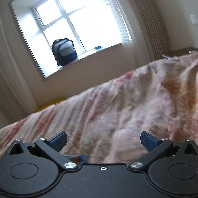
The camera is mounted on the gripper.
straight-line distance the point at column 86, row 75 to the dark backpack seen at column 64, row 52 ... 0.49 m
straight-line distance the point at column 86, row 85 to the point at column 174, row 78 ... 1.45 m
straight-line distance the point at column 117, row 51 to the point at column 154, row 27 ... 0.60 m
straight-line distance the point at column 174, row 23 to the point at column 80, row 42 ... 1.58 m
